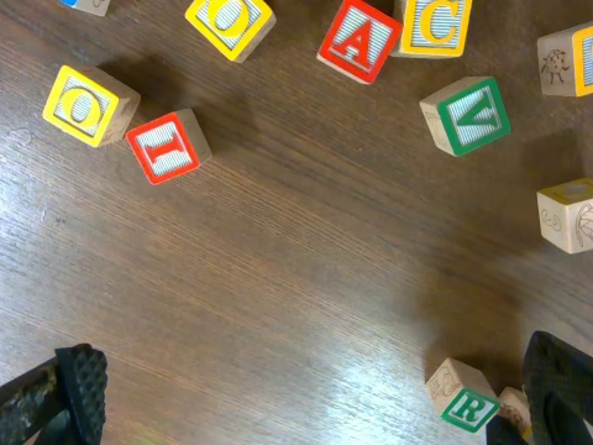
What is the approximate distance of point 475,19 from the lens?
0.210 m

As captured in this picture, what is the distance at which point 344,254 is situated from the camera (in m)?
0.257

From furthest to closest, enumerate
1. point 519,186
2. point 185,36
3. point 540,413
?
1. point 519,186
2. point 185,36
3. point 540,413

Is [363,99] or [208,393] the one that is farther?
[208,393]

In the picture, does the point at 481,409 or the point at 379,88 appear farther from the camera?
the point at 481,409

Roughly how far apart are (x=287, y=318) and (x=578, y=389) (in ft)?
0.707

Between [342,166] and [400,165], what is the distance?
0.034 m

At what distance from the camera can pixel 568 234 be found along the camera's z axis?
0.217 metres

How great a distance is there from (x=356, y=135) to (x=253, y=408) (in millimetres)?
214

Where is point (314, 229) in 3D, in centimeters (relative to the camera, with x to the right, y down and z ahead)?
(1.1, 0.4, 25.2)

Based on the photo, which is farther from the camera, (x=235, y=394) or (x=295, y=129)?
(x=235, y=394)

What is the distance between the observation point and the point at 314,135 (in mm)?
233

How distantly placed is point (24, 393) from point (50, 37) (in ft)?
0.711

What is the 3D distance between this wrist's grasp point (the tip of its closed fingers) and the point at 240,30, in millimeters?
156

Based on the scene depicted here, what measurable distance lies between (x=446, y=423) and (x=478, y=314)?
97mm

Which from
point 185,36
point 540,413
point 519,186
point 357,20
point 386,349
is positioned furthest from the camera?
point 386,349

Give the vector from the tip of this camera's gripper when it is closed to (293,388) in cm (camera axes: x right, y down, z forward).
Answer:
(-0.3, 8.9, 20.0)

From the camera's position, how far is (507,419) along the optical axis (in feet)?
0.906

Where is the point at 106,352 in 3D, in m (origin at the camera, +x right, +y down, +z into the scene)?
(-0.042, 0.029, 0.089)

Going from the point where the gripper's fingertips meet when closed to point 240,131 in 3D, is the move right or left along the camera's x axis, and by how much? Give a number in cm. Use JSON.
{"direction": "left", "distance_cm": 3.3}

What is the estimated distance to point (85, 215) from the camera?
253 millimetres

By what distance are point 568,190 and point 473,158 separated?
5.6cm

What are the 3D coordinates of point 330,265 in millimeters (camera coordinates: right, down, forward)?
(22, 28, 260)

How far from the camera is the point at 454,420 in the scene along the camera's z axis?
0.859 ft

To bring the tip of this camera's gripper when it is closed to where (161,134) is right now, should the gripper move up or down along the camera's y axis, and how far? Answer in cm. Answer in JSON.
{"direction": "up", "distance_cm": 7.9}

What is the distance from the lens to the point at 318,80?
0.223m

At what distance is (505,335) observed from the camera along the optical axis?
275mm
